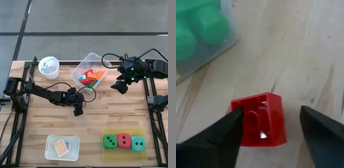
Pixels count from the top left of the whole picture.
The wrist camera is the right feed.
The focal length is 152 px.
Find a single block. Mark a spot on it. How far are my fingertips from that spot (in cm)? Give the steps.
Where the fingertips would meet: pixel (273, 111), depth ≈ 11.0 cm
Single block: pixel (259, 119), depth ≈ 9.7 cm
Ahead = object depth - fingertip depth = 9.7 - 11.0 = -1.3 cm
Right of the fingertips ≈ -1.0 cm
Down from the fingertips ≈ 0.3 cm
Total distance = √(ahead² + right² + down²) = √((-1.3)² + (-1.0)² + 0.3²) = 1.7 cm
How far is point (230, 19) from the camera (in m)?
0.152
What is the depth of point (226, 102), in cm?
12.9
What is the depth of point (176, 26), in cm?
10.9
